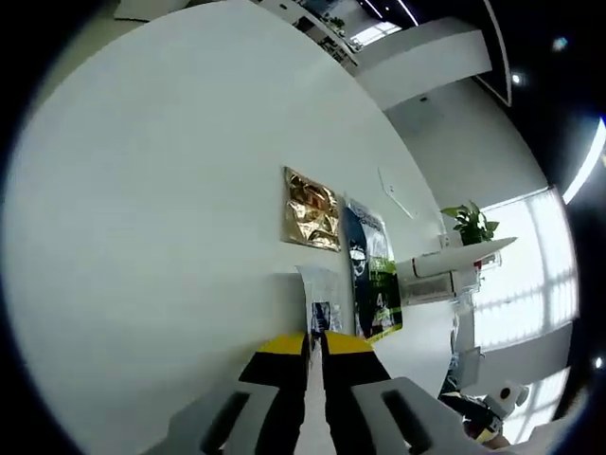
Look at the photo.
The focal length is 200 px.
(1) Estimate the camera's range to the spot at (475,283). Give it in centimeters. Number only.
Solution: 19.7
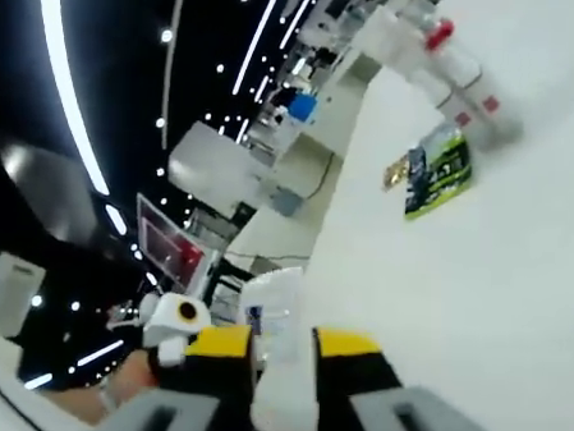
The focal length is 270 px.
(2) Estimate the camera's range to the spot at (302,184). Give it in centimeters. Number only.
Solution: 384.2
